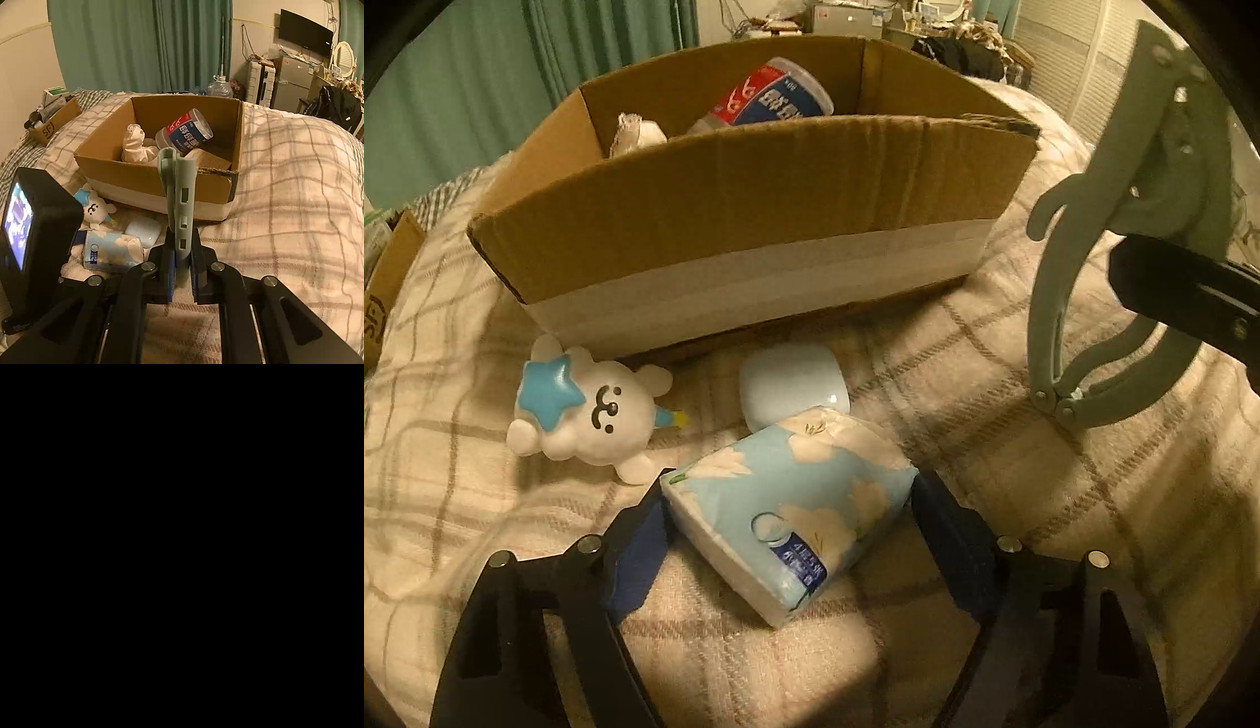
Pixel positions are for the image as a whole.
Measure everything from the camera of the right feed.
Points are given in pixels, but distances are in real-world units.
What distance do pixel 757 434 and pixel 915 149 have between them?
0.11m

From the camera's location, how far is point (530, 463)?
0.11 meters

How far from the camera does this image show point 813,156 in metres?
0.09

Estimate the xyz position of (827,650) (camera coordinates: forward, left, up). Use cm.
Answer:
(7.2, -0.5, -7.9)

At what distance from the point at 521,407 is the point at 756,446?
89 millimetres

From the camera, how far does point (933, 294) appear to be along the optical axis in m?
0.17

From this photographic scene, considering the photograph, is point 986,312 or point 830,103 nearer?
point 986,312

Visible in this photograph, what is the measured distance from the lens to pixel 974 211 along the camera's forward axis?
0.408 feet

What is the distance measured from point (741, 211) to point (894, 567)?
0.12 meters

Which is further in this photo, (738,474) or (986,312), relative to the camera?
(986,312)

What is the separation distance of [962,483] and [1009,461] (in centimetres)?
1.9

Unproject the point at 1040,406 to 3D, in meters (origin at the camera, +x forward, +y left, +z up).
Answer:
(0.103, -0.081, -0.014)

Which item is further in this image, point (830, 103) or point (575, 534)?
point (830, 103)

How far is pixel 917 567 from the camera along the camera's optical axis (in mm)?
95

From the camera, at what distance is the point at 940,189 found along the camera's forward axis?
0.11 meters

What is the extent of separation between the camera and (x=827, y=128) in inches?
3.11

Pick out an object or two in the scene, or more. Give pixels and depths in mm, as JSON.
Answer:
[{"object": "white rounded case", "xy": [792, 383], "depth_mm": 156}, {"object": "white plush toy", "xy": [587, 415], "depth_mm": 107}, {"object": "tissue pack", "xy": [792, 510], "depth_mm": 88}, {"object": "cardboard box", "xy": [756, 223], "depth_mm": 100}]

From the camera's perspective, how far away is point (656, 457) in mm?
135
